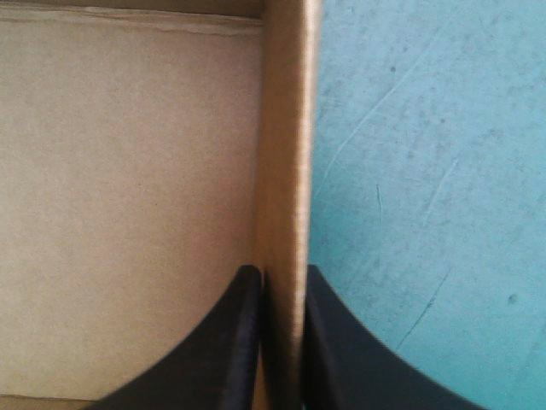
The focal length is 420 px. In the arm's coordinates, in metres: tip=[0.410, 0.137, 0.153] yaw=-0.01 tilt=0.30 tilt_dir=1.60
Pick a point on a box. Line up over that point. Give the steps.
Box: pixel (156, 119)
Going straight down, the gripper lands at: (276, 296)
Error right in the picture ≈ -0.055 m
Error up in the picture ≈ 0.056 m
Picture right, in the arm's axes = (cos(yaw), sin(yaw)) = (cos(-0.01), sin(-0.01)) = (1.000, -0.010)
Picture up, in the arm's axes = (-sin(yaw), cos(yaw)) = (0.010, 1.000)
Move = error right × picture right + error up × picture up = -0.055 × (1.000, -0.010) + 0.056 × (0.010, 1.000) = (-0.054, 0.057) m
New position = tip + move = (0.410, 0.137) + (-0.054, 0.057) = (0.356, 0.194) m
Distance to move = √((-0.054)² + 0.057²) = 0.079 m
Already lined up (within 0.02 m)? 0.079 ≥ 0.02, so no
